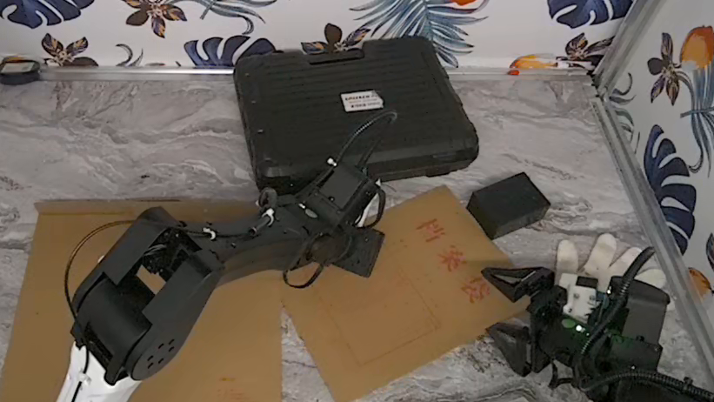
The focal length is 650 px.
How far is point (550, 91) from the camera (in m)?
1.219
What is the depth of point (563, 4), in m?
1.162
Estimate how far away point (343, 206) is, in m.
0.790
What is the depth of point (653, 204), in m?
1.117
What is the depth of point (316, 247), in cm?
74.0
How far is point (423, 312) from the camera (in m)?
0.945
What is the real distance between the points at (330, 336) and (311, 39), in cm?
56.6
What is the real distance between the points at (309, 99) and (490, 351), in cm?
47.7
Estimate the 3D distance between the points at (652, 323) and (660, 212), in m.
0.492
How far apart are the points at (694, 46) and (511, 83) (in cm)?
29.5
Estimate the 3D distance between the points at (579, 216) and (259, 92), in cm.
55.8
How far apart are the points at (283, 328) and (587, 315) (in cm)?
40.0
